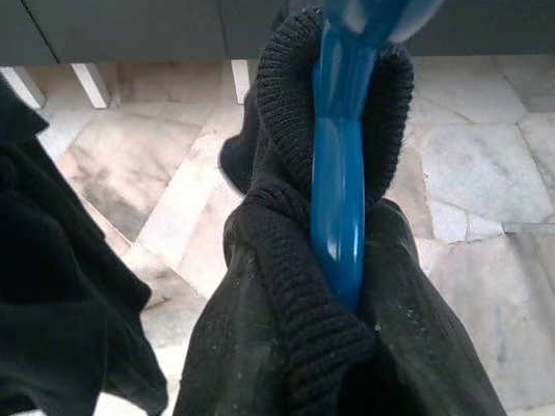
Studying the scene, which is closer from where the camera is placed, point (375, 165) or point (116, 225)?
point (375, 165)

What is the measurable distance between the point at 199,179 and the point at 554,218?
2.552 ft

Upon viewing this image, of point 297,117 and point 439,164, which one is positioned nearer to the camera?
point 297,117

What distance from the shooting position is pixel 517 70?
113.3 cm

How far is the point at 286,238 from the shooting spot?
2.66 inches

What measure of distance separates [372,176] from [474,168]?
3.192 feet

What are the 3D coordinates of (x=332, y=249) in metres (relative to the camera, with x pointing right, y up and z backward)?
(0.009, -0.007, -0.068)

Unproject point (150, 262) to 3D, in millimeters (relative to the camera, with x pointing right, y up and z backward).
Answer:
(-263, -114, -864)

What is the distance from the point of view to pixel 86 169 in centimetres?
101.2

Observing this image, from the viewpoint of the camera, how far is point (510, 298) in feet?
2.559

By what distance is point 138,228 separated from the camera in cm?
91.0

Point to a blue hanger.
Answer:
(343,174)

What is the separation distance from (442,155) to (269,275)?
1000mm

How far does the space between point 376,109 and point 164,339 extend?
77.4 cm

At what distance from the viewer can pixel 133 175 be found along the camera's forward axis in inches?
39.10

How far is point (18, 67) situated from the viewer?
108.0 centimetres

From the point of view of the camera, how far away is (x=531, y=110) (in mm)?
1048

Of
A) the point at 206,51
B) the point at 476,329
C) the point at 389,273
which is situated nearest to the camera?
the point at 389,273
